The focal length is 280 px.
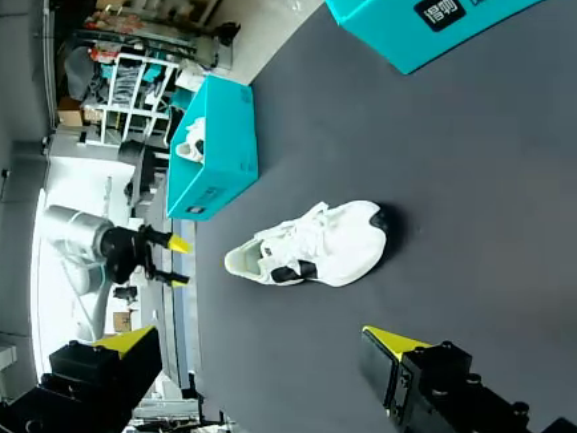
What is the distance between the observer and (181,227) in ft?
4.43

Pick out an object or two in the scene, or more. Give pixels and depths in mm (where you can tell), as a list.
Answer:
- white shoe [310,246]: 378 mm
- dark table [533,195]

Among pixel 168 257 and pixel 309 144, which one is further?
pixel 168 257

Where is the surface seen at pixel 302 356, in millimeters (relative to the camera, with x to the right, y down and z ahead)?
(30, 257, 468)

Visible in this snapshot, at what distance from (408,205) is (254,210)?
1.314ft

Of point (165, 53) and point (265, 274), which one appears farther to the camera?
point (165, 53)

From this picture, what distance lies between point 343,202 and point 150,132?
4.75 metres

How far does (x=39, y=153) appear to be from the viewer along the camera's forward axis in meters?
3.52

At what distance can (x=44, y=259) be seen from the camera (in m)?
3.35

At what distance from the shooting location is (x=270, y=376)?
0.54m

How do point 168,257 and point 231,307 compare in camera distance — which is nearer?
point 231,307

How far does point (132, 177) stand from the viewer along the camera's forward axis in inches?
174.92

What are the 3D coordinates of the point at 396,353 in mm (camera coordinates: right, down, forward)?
(37, 45, 80)

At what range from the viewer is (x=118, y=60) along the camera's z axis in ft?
8.33

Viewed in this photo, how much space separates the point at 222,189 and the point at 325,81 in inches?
14.40

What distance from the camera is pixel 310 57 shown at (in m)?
0.53

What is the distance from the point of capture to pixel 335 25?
1.541ft

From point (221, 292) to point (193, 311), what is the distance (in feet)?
0.99
